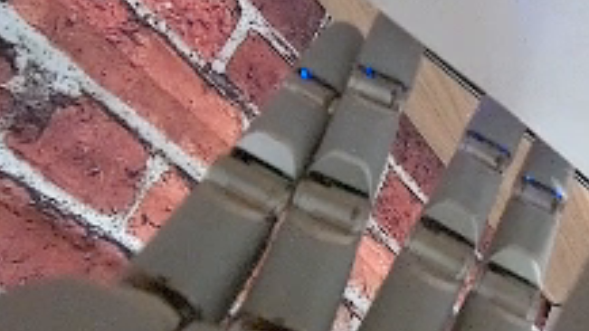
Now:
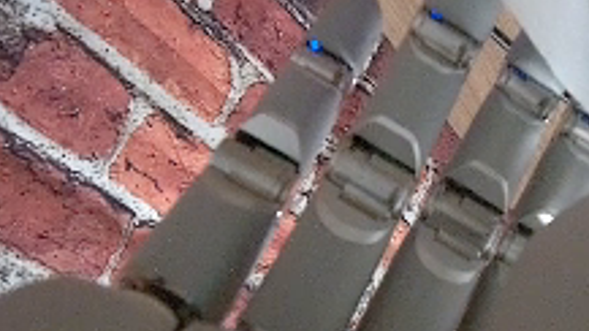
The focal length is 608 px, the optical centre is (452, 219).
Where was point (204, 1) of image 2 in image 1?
[218, 64]
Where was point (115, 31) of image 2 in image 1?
[135, 94]
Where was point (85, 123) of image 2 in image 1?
[105, 180]
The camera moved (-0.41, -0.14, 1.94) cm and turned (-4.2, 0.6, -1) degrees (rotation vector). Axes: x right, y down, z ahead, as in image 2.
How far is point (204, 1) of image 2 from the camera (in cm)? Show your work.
In image 1: (218, 64)
Lens distortion: small, but non-square pixels can throw off triangulation
Depth ≈ 46.4 cm
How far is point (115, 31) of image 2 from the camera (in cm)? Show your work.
In image 1: (135, 94)
Lens distortion: small, but non-square pixels can throw off triangulation
Depth ≈ 41.8 cm
